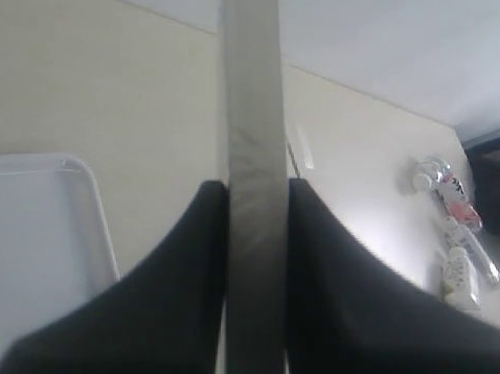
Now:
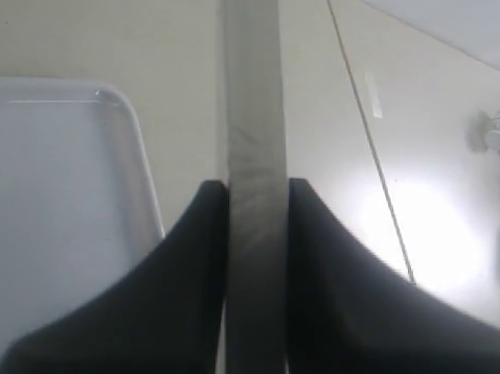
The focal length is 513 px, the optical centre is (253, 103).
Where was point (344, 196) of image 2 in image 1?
hidden
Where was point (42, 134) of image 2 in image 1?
[19, 199]
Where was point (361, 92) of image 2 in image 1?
[294, 147]
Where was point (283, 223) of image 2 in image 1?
on the gripper
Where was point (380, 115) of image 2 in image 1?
[311, 166]
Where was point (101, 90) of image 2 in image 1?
[67, 160]
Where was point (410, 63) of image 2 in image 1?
[340, 118]
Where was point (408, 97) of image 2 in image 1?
[338, 149]
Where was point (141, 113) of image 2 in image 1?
[99, 177]
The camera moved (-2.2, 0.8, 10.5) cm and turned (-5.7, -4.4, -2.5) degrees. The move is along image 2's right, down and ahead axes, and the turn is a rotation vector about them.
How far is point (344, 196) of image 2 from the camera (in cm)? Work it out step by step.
In image 1: hidden, so can't triangulate
Depth by eye ~ 57.9 cm
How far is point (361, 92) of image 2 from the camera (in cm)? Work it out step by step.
In image 1: (294, 147)
Lens distortion: small
Without the rotation = (294, 147) rotated by (5.7, 4.4, 2.5) degrees = (333, 99)
Shift in x = 333 - 361 = -28 px
Pixels from centre = 333 - 253 = 80 px
Depth = (focal length * move right - pixels from centre * move ahead) / shift = (513 * (-2.2) - 80 * 10.5) / (-28) = (-1128.6 - 840) / (-28) = -1968.6 / (-28) = 70.3 cm
